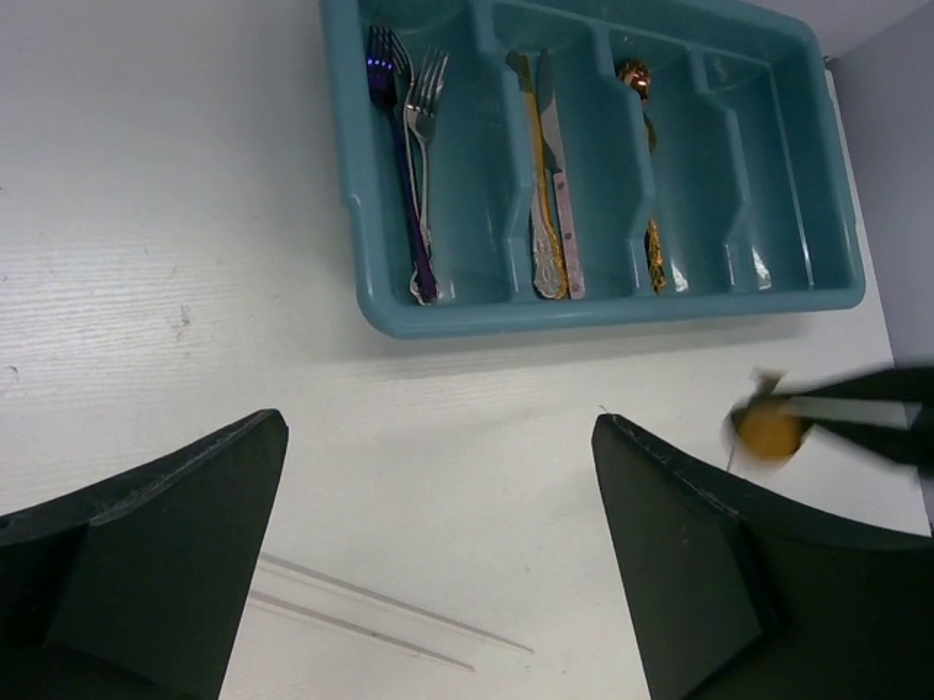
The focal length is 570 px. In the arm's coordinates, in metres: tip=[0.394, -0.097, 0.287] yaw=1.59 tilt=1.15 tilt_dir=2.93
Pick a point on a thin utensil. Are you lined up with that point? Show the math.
Thin utensil: pixel (384, 54)
Spot straight below the gripper: (273, 457)
Error right in the image: about 0.053 m
Error up in the image: about 0.306 m
Image right, in the arm's axes = (cos(yaw), sin(yaw)) = (cos(1.59), sin(1.59)) = (-0.019, 1.000)
Image up, in the arm's axes = (-sin(yaw), cos(yaw)) = (-1.000, -0.019)
Move = error right * image right + error up * image up = 0.053 * (-0.019, 1.000) + 0.306 * (-1.000, -0.019) = (-0.307, 0.047) m
Target = tip + move = (0.394, -0.097) + (-0.307, 0.047) = (0.087, -0.050) m
Distance to move = sqrt((-0.307)^2 + 0.047^2) = 0.311 m
Lined up (within 0.02 m)? 0.311 >= 0.02, so no
